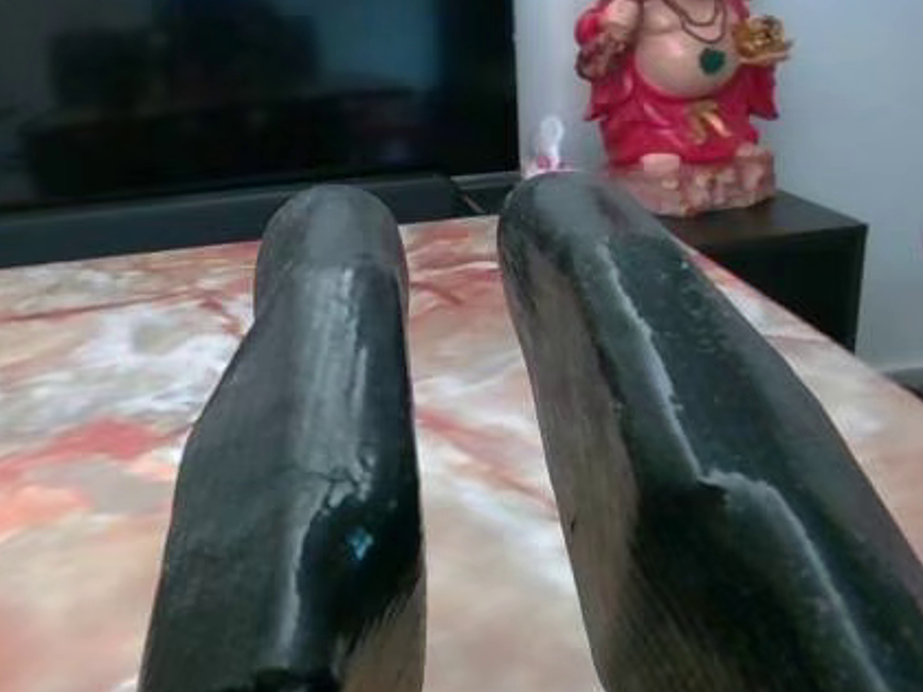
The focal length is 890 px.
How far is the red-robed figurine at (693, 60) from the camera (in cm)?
132.4
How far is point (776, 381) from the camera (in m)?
0.07
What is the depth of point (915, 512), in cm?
33.9
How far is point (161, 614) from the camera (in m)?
0.07
